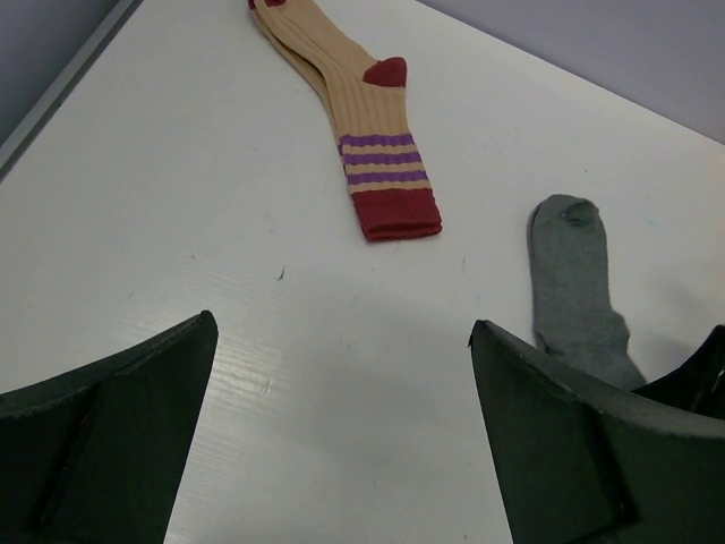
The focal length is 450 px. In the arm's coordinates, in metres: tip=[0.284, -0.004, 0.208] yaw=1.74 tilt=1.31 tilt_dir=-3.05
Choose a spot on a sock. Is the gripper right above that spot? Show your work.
Sock: pixel (578, 328)
Spot straight below the gripper: (279, 403)
Error right in the image ~ 0.269 m
Error up in the image ~ 0.078 m
Image right, in the arm's axes = (cos(yaw), sin(yaw)) = (cos(1.74), sin(1.74)) = (-0.168, 0.986)
Image up, in the arm's axes = (-sin(yaw), cos(yaw)) = (-0.986, -0.168)
Move = error right * image right + error up * image up = 0.269 * (-0.168, 0.986) + 0.078 * (-0.986, -0.168) = (-0.122, 0.252) m
New position = tip + move = (0.284, -0.004) + (-0.122, 0.252) = (0.162, 0.248) m
Length of the move = sqrt((-0.122)**2 + 0.252**2) = 0.280 m
Lined up (within 0.02 m)? 0.280 >= 0.02, so no
